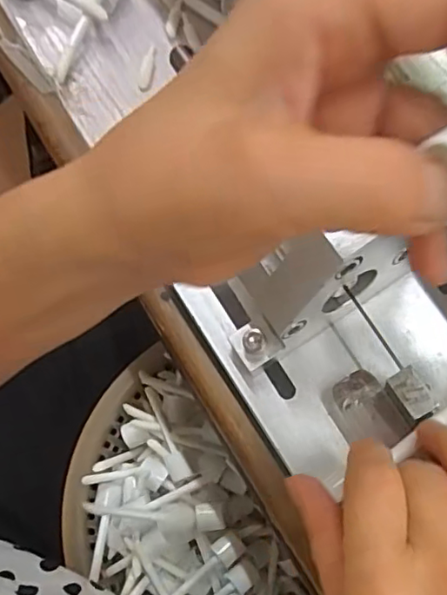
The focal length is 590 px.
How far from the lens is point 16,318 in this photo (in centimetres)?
20.1

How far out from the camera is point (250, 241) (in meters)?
0.14

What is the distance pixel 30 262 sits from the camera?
0.18 meters

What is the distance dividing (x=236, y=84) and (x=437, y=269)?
0.220ft

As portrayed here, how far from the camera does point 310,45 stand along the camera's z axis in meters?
0.14

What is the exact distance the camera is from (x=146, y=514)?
407mm

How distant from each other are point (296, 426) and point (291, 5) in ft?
0.58

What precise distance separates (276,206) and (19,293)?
9.6 cm

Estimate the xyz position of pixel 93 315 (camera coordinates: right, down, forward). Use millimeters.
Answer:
(-43, 9, 206)

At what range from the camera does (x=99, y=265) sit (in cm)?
16.7

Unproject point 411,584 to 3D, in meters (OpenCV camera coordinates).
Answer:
(0.052, 0.079, 0.145)

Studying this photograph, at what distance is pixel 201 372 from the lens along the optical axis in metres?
0.30

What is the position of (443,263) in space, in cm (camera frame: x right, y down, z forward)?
(5.9, -0.8, 15.6)

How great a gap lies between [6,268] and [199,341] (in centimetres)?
12.7

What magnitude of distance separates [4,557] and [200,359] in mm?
195

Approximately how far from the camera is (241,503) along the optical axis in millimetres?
450

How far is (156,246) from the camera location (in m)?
0.15
